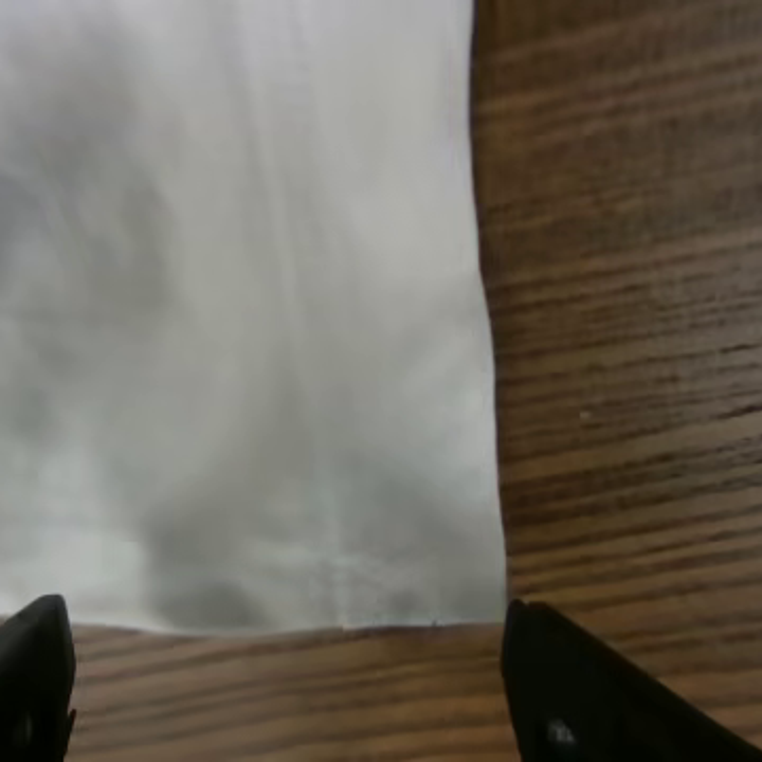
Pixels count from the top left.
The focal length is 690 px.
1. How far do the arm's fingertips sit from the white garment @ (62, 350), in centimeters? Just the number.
5.2
